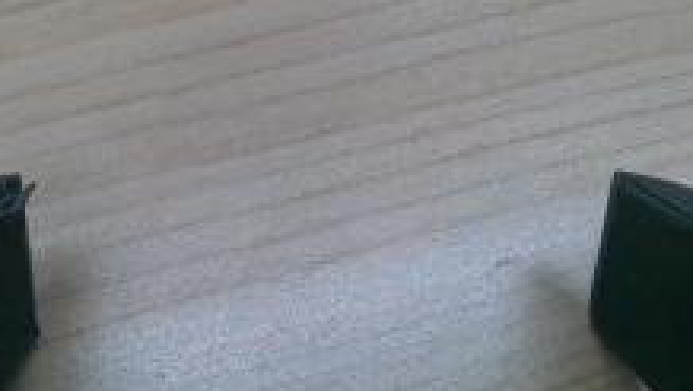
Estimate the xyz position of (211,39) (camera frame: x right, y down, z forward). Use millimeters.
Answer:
(-25, -29, 124)

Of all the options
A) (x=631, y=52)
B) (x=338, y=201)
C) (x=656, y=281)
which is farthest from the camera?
(x=631, y=52)

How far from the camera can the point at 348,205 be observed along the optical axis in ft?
0.374

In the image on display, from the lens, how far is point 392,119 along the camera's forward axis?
0.122 metres

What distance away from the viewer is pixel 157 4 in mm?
126

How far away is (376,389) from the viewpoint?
102 millimetres

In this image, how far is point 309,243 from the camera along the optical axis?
0.361 ft

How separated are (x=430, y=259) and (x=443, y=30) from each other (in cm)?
4.6

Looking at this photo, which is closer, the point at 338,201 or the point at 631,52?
the point at 338,201

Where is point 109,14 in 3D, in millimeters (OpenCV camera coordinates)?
(-45, -34, 124)

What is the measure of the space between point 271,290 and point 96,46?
0.183 ft

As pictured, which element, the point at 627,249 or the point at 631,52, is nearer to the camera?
the point at 627,249

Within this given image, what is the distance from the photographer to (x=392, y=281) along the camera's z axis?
109 millimetres

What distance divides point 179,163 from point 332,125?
0.089ft

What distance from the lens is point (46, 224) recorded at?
105 millimetres

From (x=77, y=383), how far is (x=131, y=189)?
0.032 m

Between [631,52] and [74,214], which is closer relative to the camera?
[74,214]

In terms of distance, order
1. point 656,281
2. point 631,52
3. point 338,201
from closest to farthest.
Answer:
point 656,281 < point 338,201 < point 631,52

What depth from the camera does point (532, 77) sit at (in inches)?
5.12

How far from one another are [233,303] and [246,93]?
38 millimetres

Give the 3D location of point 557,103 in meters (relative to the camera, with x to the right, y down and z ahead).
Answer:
(0.037, -0.016, 0.128)

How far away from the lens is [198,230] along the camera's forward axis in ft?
0.355

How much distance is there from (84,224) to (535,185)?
0.074m
